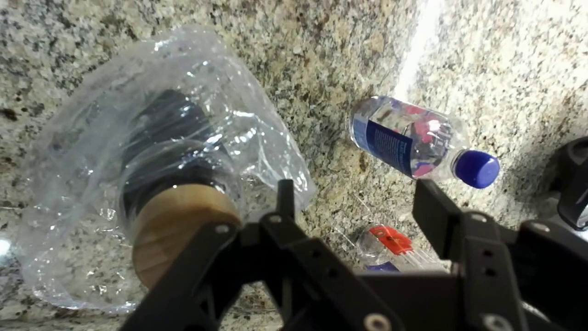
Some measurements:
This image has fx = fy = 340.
Between the round tan wood-like cap located at <167, 235> and the point at <545, 42>, the distance is 59.5 cm.
Taking depth into account, the point at <311, 250> and the point at <71, 48> are 30.1 cm apart.
The camera is separated from the round tan wood-like cap located at <167, 235> by 14.1 cm.
The camera depth at the point at <525, 162> is 58.8 cm.
The range from the camera to the point at <545, 42> is 50.0 cm.
The distance between the camera and the point at <311, 250> comes out to 9.7 cm.
Of the point at <231, 233> and the point at <329, 232>, the more distant from the viewpoint is the point at <329, 232>.
From where the picture was taken, the point at <26, 146> is about 30.1 cm away.
